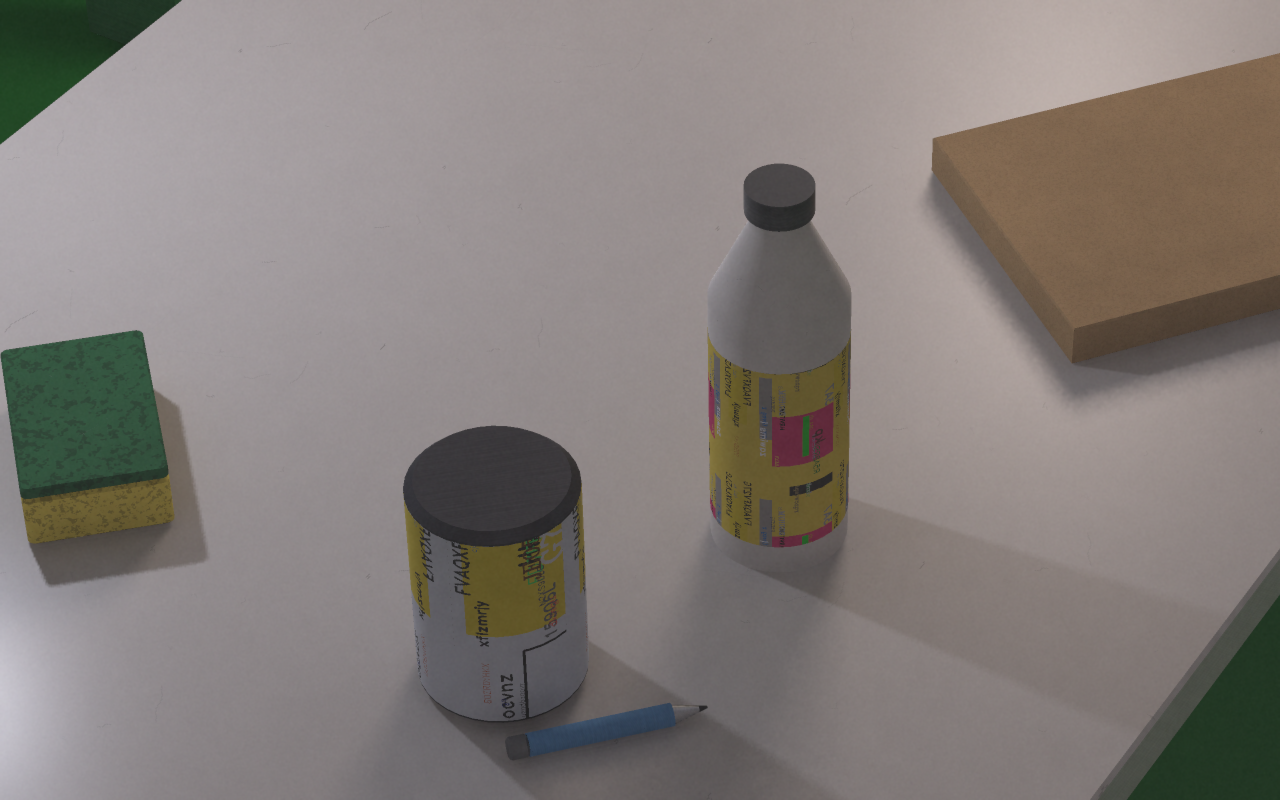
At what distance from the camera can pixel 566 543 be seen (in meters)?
1.611

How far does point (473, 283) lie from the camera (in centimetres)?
189.0

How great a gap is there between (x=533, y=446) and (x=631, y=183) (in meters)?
0.346

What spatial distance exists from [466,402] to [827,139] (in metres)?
0.267

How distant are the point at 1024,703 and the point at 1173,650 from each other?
0.073 metres

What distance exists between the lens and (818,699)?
5.471 ft

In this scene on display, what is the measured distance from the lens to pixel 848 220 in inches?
75.66

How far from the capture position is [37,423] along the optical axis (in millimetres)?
1766

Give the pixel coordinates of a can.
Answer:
[497, 573]

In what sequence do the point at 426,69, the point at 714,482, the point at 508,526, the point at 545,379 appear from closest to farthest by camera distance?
the point at 508,526
the point at 714,482
the point at 545,379
the point at 426,69

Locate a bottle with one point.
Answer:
(779, 383)

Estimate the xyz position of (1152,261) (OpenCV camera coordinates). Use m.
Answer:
(0.244, -0.066, 1.858)

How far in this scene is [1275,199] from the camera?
189.2 centimetres

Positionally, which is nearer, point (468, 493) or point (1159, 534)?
point (468, 493)

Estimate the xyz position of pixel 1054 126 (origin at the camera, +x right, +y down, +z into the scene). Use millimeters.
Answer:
(206, -136, 1942)

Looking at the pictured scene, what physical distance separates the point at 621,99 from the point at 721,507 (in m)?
0.348

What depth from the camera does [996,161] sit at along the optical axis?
1921 mm

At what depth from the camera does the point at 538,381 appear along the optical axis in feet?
6.013

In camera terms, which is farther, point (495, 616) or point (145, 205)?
point (145, 205)
